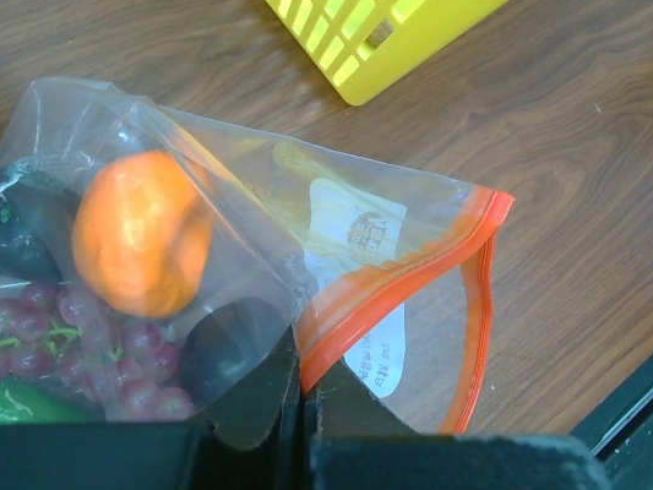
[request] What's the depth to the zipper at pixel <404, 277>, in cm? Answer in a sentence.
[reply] The zipper at pixel <404, 277> appears at a camera distance of 12.0 cm.
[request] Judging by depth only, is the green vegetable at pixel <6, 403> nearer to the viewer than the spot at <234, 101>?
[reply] yes
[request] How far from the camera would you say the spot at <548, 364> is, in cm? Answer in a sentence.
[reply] The estimated depth of the spot at <548, 364> from the camera is 36.4 cm.
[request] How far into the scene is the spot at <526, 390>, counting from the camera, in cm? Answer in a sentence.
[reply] In this image, the depth of the spot at <526, 390> is roughly 35.6 cm.
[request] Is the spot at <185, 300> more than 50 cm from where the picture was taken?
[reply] no
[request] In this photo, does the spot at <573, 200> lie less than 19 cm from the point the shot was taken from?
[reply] no
